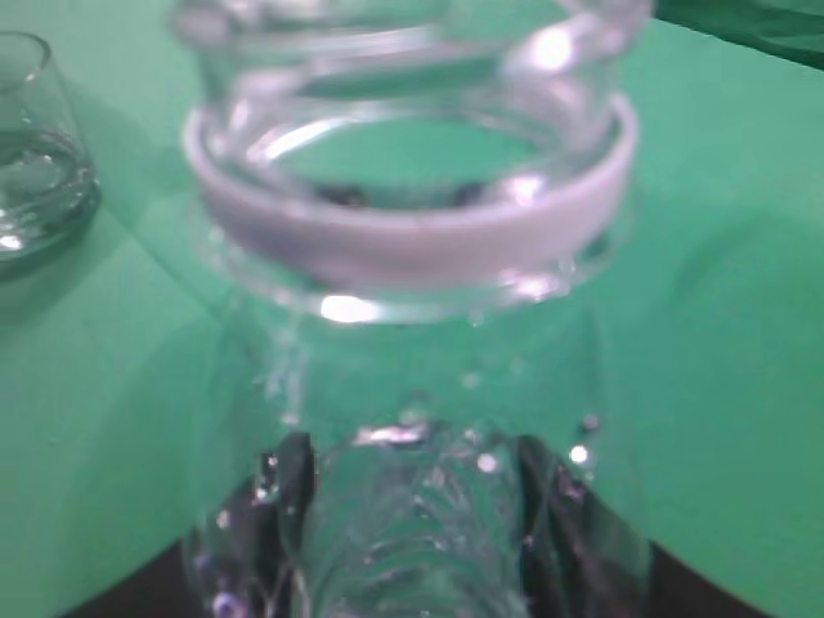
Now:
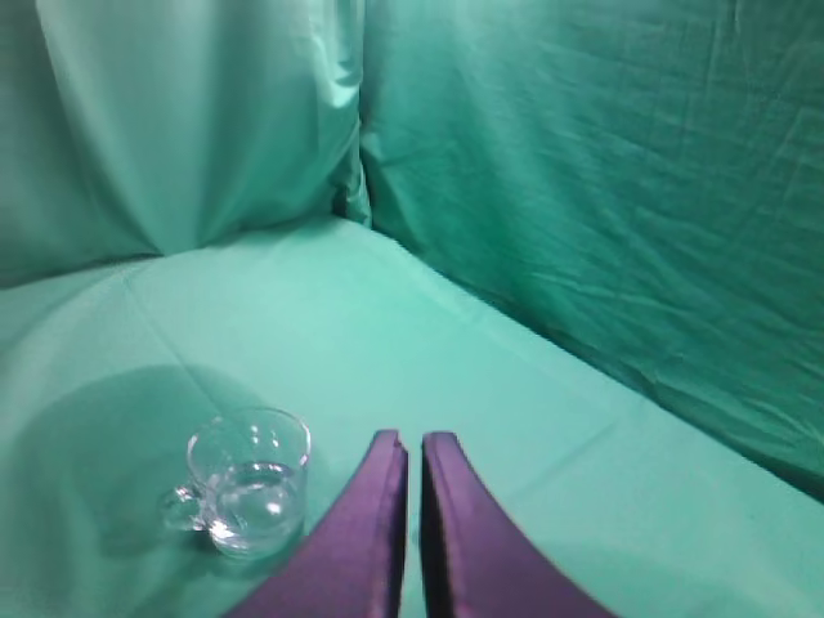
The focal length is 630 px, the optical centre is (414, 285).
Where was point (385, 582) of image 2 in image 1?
on the gripper
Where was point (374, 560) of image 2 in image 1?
on the gripper
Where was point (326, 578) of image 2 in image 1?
on the gripper
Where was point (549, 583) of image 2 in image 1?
on the gripper
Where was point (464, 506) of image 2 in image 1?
on the gripper
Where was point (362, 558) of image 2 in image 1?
on the gripper
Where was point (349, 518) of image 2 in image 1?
on the gripper
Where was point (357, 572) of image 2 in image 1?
on the gripper
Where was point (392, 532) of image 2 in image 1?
on the gripper
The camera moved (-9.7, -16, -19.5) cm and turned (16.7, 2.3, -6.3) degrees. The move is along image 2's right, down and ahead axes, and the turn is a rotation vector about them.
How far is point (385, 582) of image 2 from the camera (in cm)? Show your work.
In image 1: it moves with the camera, so can't triangulate
Depth by eye: about 7.2 cm
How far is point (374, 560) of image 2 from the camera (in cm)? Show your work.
In image 1: it moves with the camera, so can't triangulate
Depth by eye: about 7.5 cm
